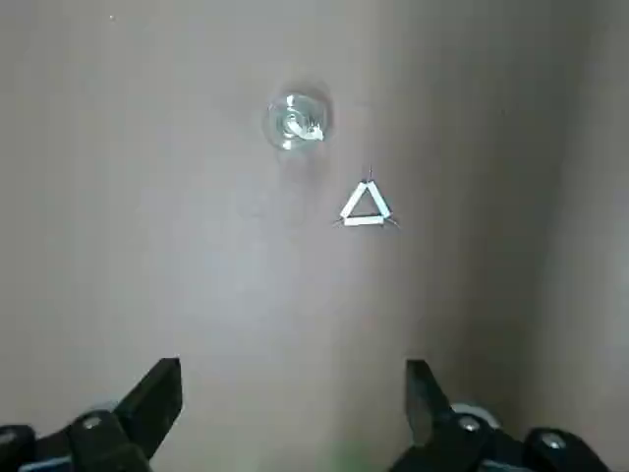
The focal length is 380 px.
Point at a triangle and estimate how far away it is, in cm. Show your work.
Pixel: (370, 186)
Edge pixels: (342, 218), (381, 197)
Apparent size = √((381 − 342)² + (218 − 197)²) = 44 px
Physical size ≈ 6.3 cm
Depth = focal length × physical size / apparent size = 380 × 6.3 / 44 = 54.4 cm
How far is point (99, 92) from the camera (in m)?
0.523
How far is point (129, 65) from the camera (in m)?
0.513
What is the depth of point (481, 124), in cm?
51.9
